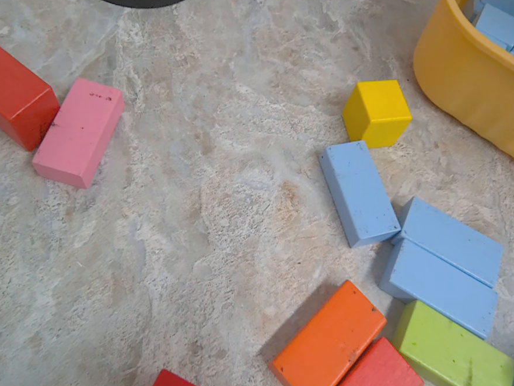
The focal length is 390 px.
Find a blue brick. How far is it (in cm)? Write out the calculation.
Pixel: (422, 276)
Opposite edges: (387, 262), (494, 312)
Apparent size = sqrt((494 - 387)**2 + (312 - 262)**2) = 118 px
Real size ~ 6.2 cm
Depth = focal length * real size / apparent size = 390 * 6.2 / 118 = 20.5 cm
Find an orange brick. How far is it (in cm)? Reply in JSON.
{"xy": [324, 349], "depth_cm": 19.0}
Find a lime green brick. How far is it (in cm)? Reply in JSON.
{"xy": [453, 359], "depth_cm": 19.7}
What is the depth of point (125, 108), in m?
0.24
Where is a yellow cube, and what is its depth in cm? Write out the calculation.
Pixel: (378, 115)
Opposite edges: (343, 116), (410, 112)
Apparent size = sqrt((410 - 343)**2 + (116 - 112)**2) = 67 px
Real size ~ 4.0 cm
Depth = focal length * real size / apparent size = 390 * 4.0 / 67 = 23.3 cm
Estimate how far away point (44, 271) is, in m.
0.20
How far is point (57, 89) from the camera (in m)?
0.24
